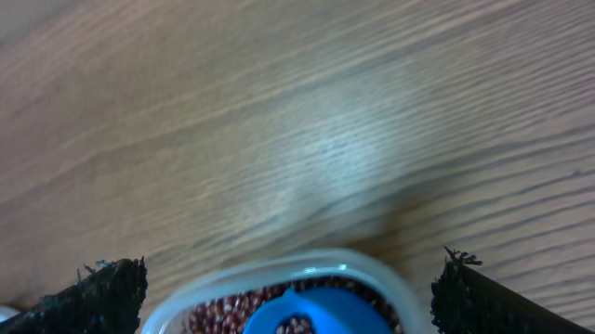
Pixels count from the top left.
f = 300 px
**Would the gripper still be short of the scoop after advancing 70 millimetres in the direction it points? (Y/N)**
N

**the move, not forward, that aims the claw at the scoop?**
Jog 22 millimetres right and 53 millimetres down.

